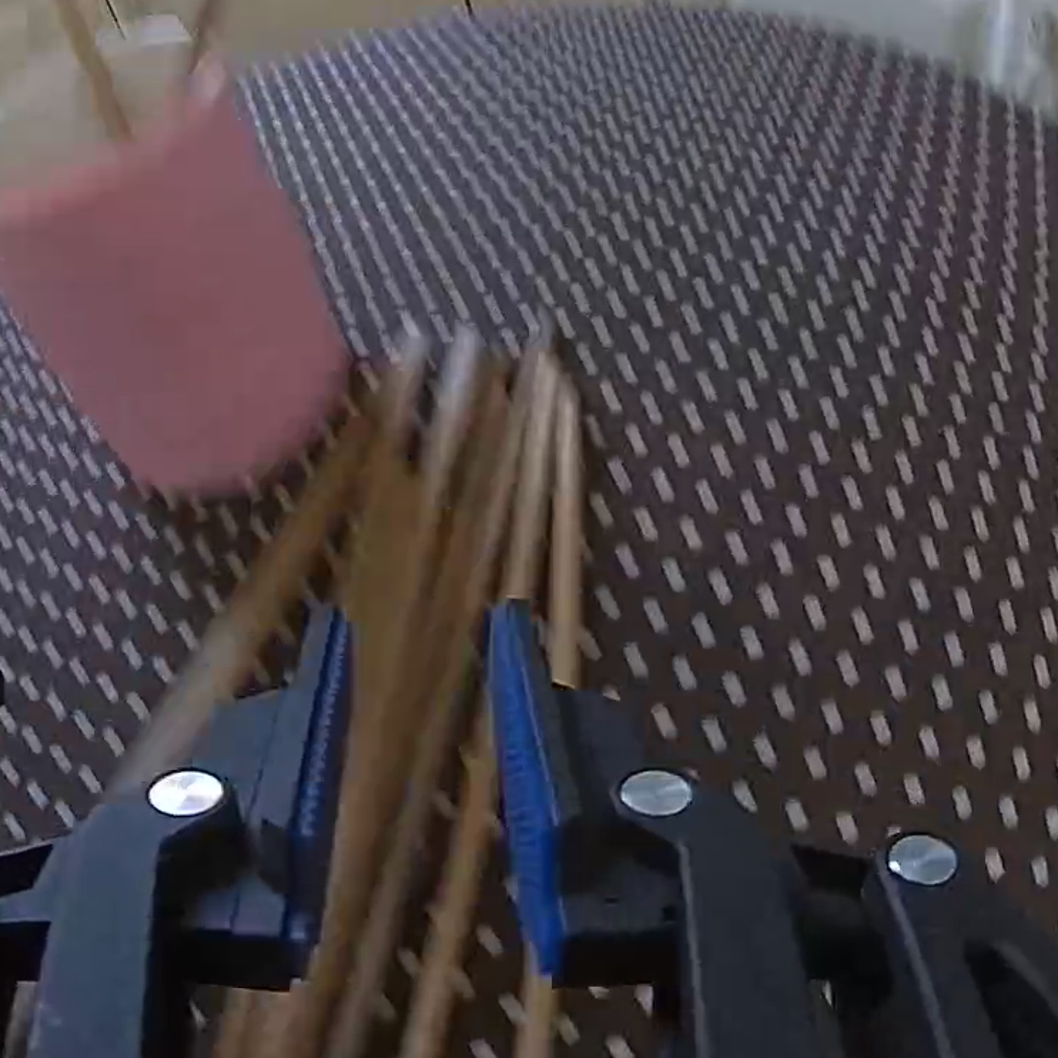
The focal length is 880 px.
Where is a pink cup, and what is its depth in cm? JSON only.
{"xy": [157, 270], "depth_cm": 20.0}
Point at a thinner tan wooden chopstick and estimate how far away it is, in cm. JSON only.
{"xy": [538, 1010], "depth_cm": 14.7}
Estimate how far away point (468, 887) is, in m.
0.168
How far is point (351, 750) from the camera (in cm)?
19.2
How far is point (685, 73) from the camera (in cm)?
34.9
